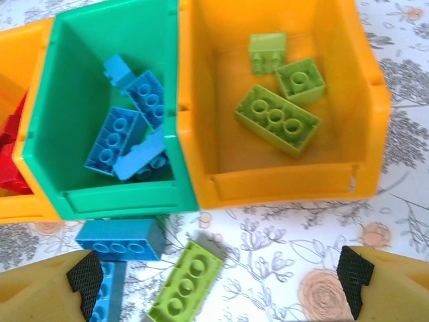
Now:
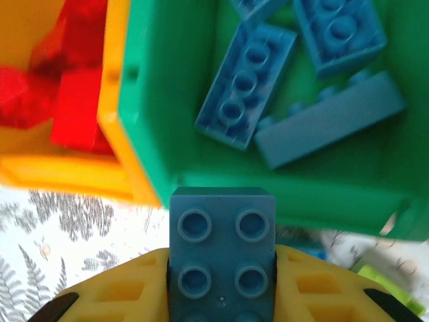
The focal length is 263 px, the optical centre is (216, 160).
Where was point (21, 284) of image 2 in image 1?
out of view
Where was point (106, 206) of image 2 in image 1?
[34, 238]
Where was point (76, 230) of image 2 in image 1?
[9, 260]
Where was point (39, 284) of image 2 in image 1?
out of view
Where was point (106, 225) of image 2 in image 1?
[32, 251]
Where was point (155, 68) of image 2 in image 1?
[45, 133]
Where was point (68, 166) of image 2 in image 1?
[2, 201]
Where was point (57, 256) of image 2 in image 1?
out of view
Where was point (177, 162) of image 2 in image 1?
[66, 185]
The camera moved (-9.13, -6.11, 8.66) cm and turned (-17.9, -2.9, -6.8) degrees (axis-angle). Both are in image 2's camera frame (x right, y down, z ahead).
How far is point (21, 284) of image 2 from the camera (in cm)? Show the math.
In image 1: out of view, so can't triangulate
Depth ≈ 20.4 cm
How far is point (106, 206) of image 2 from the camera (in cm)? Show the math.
In image 1: (34, 238)
Lens distortion: small
Corrected for the turn = (34, 238) rotated by (17.9, 2.9, 6.8) degrees = (55, 133)
Shift in y = 133 - 206 = -73 px
Pixels from centre = 133 - 160 = -27 px
Depth = (focal length × move down - pixels from centre × move ahead) / shift = (263 × (-6.11) - (-27) × 8.66) / (-73) = (-1606.93 - (-233.82)) / (-73) = -1373.11 / (-73) = 18.8 cm
